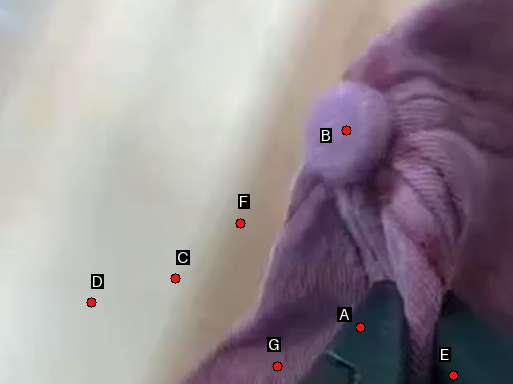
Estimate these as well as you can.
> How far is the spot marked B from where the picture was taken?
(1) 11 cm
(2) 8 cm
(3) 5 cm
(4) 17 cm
1
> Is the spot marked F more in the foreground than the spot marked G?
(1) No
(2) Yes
1
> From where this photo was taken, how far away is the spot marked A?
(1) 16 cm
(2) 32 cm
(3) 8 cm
3
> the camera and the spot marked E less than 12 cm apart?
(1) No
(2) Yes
2
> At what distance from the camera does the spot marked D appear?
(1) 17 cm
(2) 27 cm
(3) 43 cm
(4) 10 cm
1
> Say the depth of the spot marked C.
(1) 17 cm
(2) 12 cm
1
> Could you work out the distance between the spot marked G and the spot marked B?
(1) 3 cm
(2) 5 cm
2
